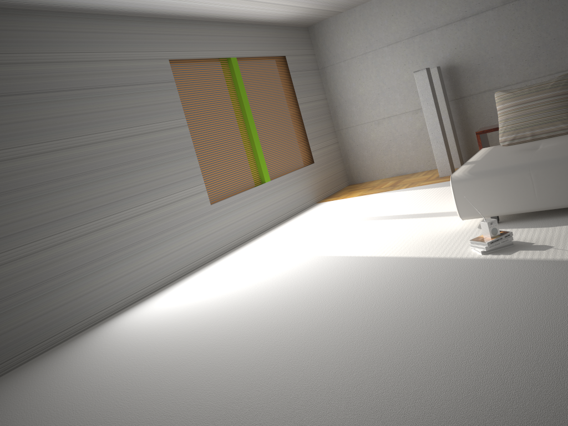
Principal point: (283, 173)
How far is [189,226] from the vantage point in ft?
19.7

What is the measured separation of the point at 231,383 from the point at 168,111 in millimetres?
3955

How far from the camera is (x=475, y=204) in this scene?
4.45 meters

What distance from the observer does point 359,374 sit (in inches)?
99.9

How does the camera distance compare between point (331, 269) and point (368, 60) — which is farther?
point (368, 60)

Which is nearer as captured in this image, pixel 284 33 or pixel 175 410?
pixel 175 410

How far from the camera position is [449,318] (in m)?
2.88

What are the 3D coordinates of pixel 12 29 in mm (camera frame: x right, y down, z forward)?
(-2565, -1367, 4633)

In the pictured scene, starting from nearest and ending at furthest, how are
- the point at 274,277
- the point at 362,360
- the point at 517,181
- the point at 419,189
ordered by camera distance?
1. the point at 362,360
2. the point at 517,181
3. the point at 274,277
4. the point at 419,189

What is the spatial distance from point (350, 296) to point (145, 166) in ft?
9.92

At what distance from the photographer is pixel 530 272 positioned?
3.22 meters

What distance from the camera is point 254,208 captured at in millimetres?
7078

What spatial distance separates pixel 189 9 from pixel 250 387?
194 inches

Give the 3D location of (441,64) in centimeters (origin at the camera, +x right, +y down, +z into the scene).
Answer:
(264, -182, 819)

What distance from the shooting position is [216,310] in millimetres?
4208

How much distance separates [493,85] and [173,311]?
6107 millimetres

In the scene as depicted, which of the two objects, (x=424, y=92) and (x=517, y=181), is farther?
(x=424, y=92)

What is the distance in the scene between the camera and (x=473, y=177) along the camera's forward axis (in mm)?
4418

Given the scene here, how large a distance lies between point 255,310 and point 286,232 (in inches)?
110

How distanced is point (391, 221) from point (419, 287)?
2.23 m

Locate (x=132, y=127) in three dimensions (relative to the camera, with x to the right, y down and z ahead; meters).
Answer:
(-1.72, -0.52, 5.57)

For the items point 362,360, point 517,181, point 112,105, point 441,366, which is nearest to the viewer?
point 441,366

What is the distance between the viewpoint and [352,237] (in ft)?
17.8
